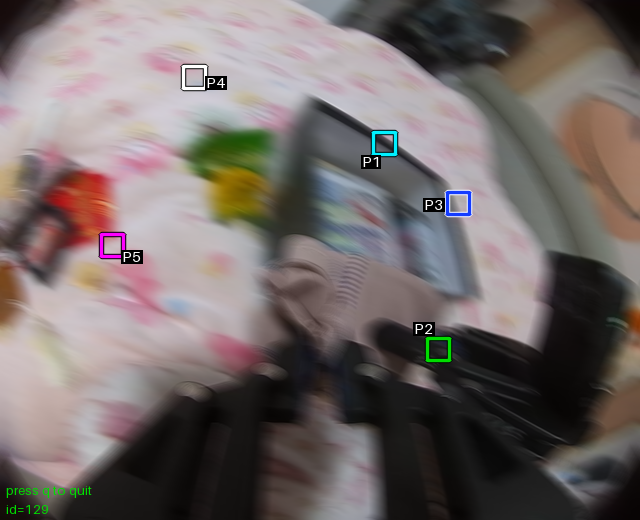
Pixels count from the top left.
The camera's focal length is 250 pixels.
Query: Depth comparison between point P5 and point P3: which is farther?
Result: Point P3, it's more distant.
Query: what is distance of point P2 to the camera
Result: I'd estimate 112 mm.
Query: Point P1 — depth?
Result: The depth is 326 mm.
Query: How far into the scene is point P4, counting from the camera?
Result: It's 265 mm away.
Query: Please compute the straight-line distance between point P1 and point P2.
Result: My estimate is 310 mm.
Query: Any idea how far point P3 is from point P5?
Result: 735 mm or so.
